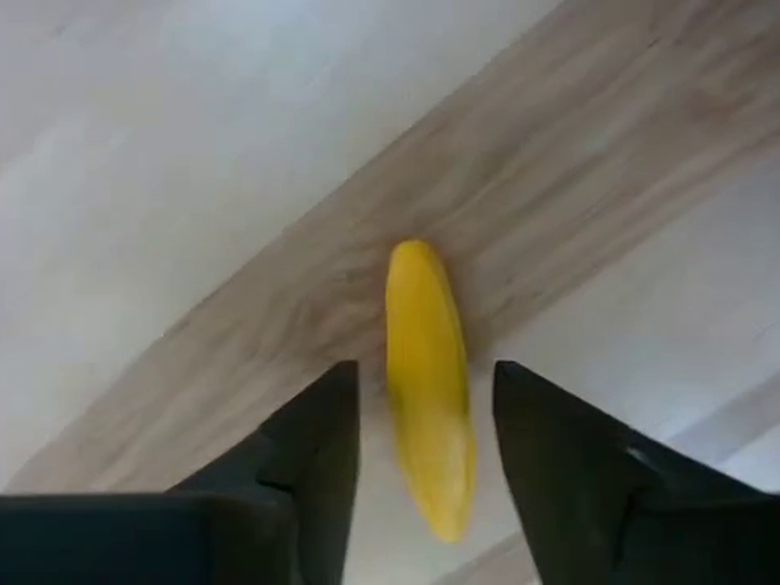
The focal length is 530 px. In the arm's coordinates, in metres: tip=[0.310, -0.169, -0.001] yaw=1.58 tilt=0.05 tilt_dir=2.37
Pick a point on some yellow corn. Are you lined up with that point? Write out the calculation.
Yellow corn: pixel (430, 389)
Where the gripper would land: (427, 389)
Gap right in the image ~ 0.000 m
Gap up in the image ~ 0.004 m
Image right, in the arm's axes = (cos(yaw), sin(yaw)) = (cos(1.58), sin(1.58)) = (-0.009, 1.000)
Image up, in the arm's axes = (-sin(yaw), cos(yaw)) = (-1.000, -0.009)
Move = gap right * image right + gap up * image up = 0.000 * (-0.009, 1.000) + 0.004 * (-1.000, -0.009) = (-0.004, 0.000) m
New position = tip + move = (0.310, -0.169) + (-0.004, 0.000) = (0.306, -0.169) m
Length of the move = sqrt((-0.004)**2 + 0.000**2) = 0.004 m
Lined up (within 0.02 m)? 0.004 < 0.02, so yes
